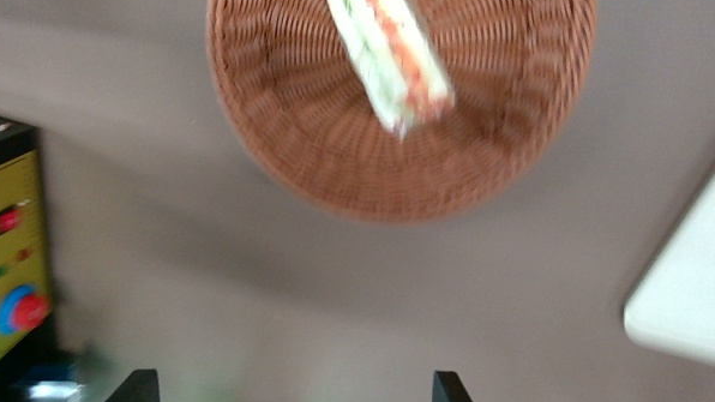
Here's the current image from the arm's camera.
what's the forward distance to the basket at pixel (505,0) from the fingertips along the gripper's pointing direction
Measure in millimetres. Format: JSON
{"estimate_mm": 237}
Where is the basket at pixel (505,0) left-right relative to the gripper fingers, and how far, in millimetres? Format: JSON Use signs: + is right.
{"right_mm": 149}
